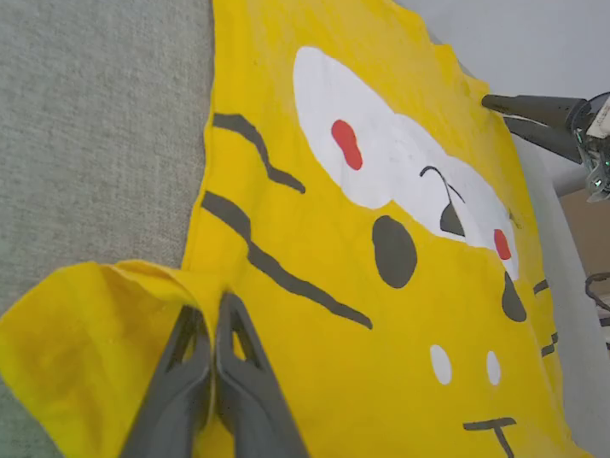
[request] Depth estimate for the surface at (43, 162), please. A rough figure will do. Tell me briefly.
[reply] The camera depth at the surface at (43, 162) is 10 cm.
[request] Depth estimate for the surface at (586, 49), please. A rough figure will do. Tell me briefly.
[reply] The camera depth at the surface at (586, 49) is 74 cm.
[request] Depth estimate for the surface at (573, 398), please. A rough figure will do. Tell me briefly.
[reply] The camera depth at the surface at (573, 398) is 38 cm.
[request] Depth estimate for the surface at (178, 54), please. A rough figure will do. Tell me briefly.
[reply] The camera depth at the surface at (178, 54) is 15 cm.
